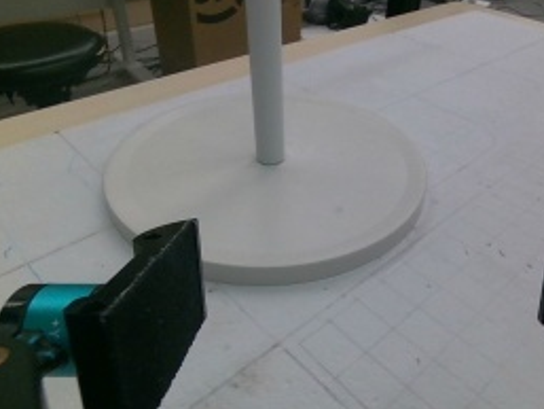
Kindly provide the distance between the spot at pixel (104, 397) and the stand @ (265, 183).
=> 223 mm.
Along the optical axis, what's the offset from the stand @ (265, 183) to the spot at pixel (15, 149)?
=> 63 mm.
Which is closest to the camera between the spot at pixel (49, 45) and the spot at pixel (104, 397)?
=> The spot at pixel (104, 397).
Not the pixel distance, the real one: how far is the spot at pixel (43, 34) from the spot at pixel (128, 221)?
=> 1104 mm.
